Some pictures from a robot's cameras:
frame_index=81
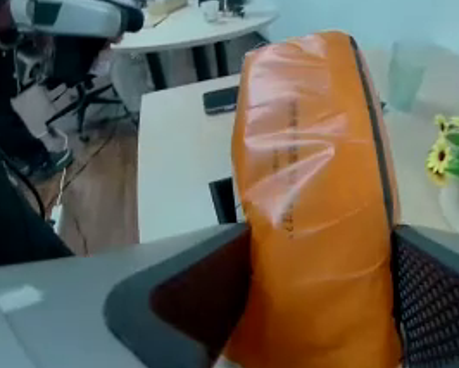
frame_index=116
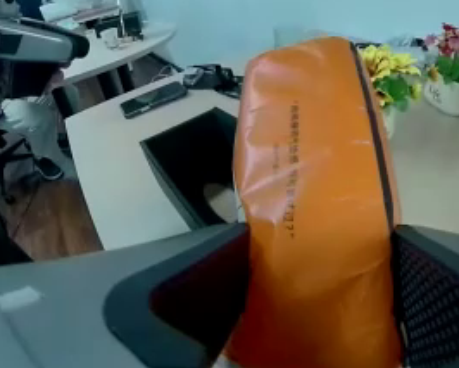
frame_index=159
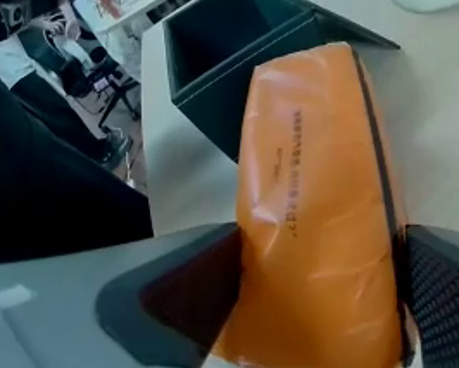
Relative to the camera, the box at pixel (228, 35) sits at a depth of 31.6 centimetres.
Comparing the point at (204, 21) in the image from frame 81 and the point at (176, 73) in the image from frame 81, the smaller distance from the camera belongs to the point at (204, 21) in the image from frame 81.
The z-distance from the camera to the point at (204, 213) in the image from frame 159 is 25.4 centimetres.
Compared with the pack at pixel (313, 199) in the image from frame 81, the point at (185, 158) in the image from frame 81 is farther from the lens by 38.7 centimetres.
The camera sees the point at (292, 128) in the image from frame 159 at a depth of 9.5 centimetres.
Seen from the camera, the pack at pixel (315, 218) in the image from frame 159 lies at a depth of 8.2 centimetres.
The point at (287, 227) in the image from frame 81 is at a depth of 8.6 centimetres.
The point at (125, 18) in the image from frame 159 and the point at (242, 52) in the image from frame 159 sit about 112.4 centimetres from each other.
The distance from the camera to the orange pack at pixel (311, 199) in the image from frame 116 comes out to 8.7 centimetres.
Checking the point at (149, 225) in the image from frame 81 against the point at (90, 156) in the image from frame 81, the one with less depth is the point at (149, 225) in the image from frame 81.
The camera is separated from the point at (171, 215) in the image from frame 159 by 27.8 centimetres.
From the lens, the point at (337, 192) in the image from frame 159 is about 8.2 centimetres away.
